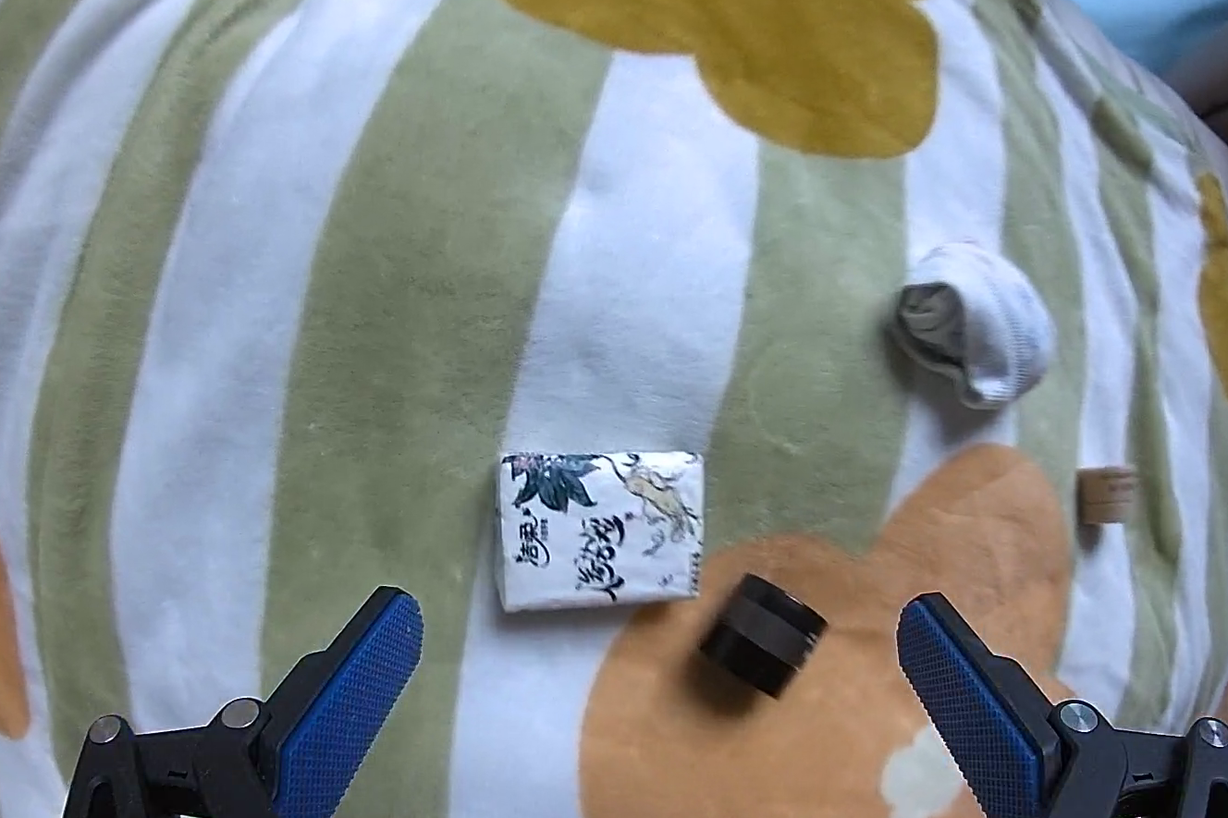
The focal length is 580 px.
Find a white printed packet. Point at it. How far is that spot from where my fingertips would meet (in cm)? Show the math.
Where the fingertips would meet: at (660, 595), depth ≈ 13.1 cm
White printed packet: at (603, 529), depth ≈ 17.1 cm
Ahead = object depth − fingertip depth = 17.1 − 13.1 = 4.0 cm
Right of the fingertips ≈ -1.7 cm
Down from the fingertips ≈ -1.0 cm
Distance = √(ahead² + right² + down²) = √(4.0² + (-1.7)² + (-1.0)²) = 4.5 cm
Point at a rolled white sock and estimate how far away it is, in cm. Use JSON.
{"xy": [976, 326], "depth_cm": 19.0}
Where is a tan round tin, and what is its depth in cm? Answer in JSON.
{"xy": [1107, 494], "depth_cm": 22.9}
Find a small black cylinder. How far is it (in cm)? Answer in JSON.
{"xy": [762, 633], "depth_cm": 17.5}
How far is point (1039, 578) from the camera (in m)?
0.230
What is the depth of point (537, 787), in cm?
17.4
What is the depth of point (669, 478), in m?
0.178
